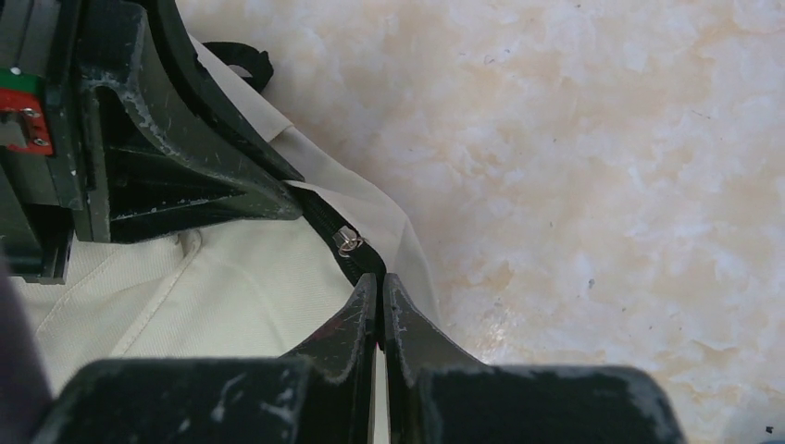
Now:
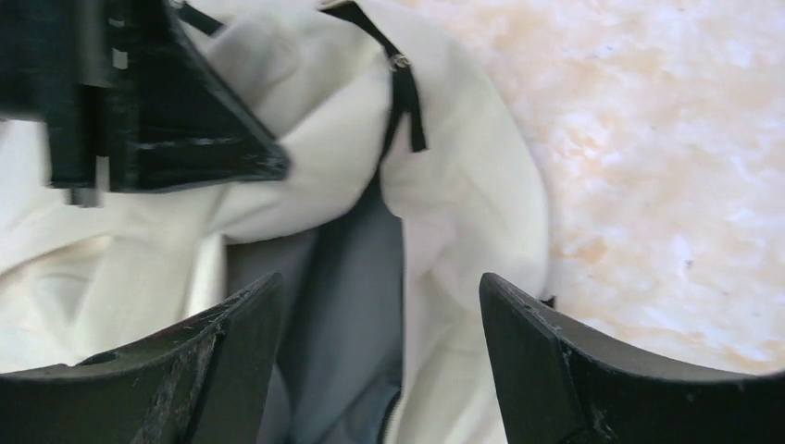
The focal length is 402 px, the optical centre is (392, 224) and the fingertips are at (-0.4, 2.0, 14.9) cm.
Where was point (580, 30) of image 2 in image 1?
[477, 30]
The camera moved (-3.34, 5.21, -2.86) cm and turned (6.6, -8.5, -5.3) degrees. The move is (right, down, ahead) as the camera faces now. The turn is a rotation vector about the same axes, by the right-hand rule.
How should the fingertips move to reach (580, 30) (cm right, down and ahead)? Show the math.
In image 1: (477, 30)
Lens distortion: small
With the camera's turn undone = (477, 30) rotated by (-6.6, 8.5, 5.3) degrees = (552, 88)
Parallax in y = 88 - 30 = 58 px
Pixels from centre = 88 - 224 = -136 px
Depth = (focal length * move down - pixels from centre * move ahead) / parallax = (402 * 5.21 - (-136) * (-2.86)) / 58 = (2094.42 - 388.96) / 58 = 1705.46 / 58 = 29.4 cm
Right of the camera: about 13.9 cm
Down from the camera: about -14.3 cm
Offset = (right, down, depth) - fingertips = (13.9, -14.3, 29.4) - (-0.4, 2.0, 14.9) = (14.3, -16.3, 14.5) cm
Between the fingers? no
